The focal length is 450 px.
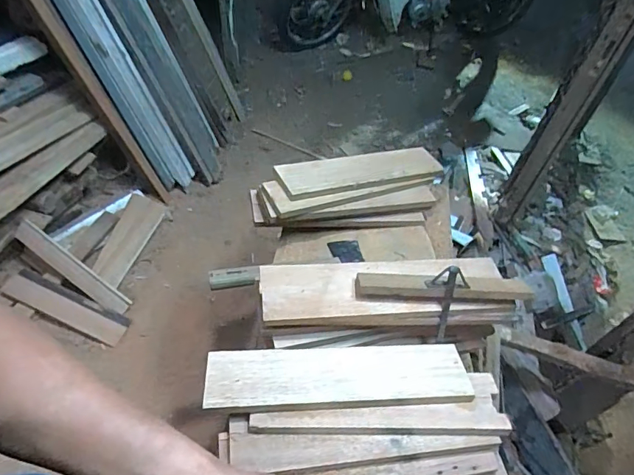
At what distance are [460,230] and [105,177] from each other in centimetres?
149.3

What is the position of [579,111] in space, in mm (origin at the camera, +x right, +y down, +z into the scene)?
(825, -396, 1411)

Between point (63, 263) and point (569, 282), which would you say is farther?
point (569, 282)

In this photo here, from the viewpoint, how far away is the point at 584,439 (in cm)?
154.0

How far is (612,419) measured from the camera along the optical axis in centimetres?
176.2

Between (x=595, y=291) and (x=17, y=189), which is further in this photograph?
(x=595, y=291)

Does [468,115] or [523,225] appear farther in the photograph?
[468,115]

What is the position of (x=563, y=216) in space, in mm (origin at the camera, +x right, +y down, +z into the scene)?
(1165, -101, 2117)

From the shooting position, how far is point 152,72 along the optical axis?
171.8 centimetres

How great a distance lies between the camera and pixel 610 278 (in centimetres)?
197.9

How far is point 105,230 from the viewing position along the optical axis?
1793 millimetres

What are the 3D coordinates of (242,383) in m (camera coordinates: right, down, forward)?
(-0.121, 0.237, 0.720)

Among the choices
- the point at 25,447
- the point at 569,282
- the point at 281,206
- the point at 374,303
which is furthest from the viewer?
the point at 569,282

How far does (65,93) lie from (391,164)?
1.315m

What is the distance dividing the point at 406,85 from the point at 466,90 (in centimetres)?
35.8

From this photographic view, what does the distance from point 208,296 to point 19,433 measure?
130.3cm

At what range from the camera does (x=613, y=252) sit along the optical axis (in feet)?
6.806

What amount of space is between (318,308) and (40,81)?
1.520m

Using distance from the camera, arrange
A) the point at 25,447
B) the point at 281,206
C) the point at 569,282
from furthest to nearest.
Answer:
1. the point at 569,282
2. the point at 281,206
3. the point at 25,447

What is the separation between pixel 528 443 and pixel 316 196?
0.836m

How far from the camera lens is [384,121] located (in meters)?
2.620

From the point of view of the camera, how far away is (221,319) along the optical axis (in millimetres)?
1587

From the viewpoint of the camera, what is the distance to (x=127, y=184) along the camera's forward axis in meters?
1.942
